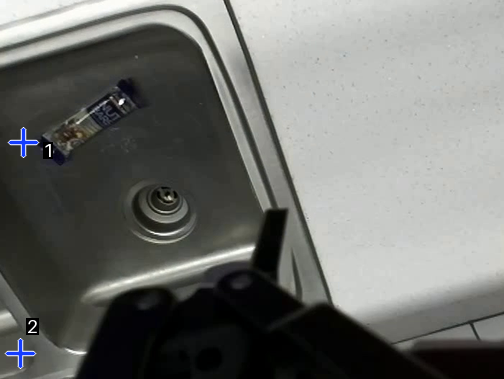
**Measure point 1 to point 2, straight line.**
0.337 meters

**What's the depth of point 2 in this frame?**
0.898 meters

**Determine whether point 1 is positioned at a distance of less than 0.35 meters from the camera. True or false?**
False

